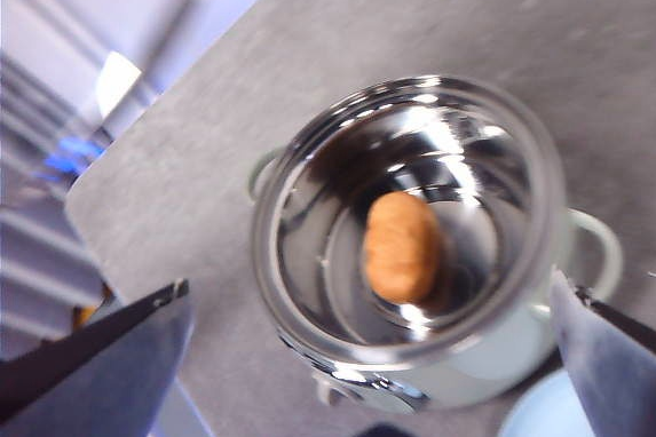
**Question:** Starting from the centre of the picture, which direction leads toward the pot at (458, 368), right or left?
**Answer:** right

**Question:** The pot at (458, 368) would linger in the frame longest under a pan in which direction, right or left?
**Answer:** right

